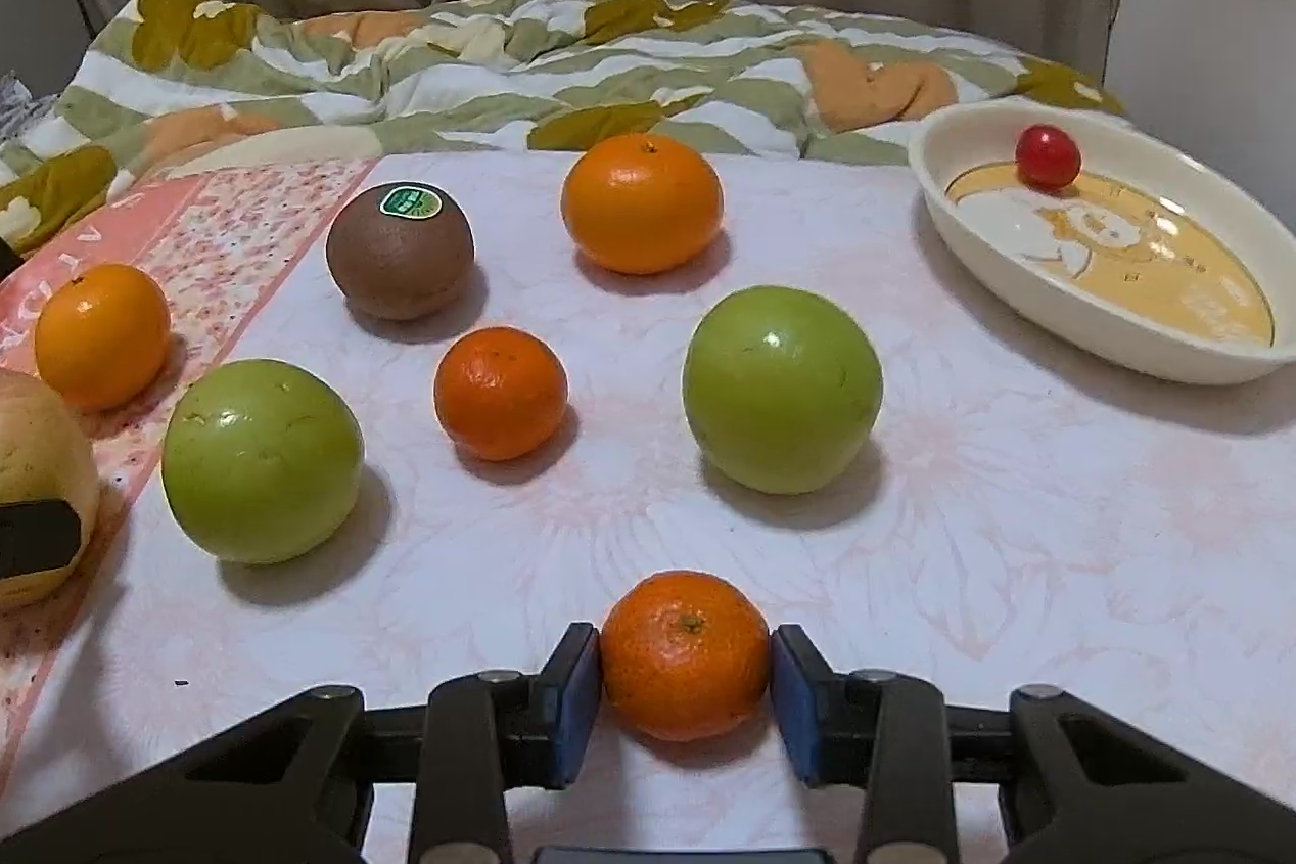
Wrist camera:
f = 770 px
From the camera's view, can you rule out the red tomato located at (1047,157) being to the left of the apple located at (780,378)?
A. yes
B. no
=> A
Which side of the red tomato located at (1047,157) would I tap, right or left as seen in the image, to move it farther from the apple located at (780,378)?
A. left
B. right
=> A
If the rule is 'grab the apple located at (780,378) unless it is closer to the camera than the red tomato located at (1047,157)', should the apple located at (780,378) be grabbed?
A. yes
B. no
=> B
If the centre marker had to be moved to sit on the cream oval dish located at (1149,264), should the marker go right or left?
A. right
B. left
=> A
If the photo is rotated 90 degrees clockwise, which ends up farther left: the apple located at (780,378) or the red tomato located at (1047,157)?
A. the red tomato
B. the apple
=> B
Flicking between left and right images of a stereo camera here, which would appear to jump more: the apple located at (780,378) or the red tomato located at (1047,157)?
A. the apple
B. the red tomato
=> A
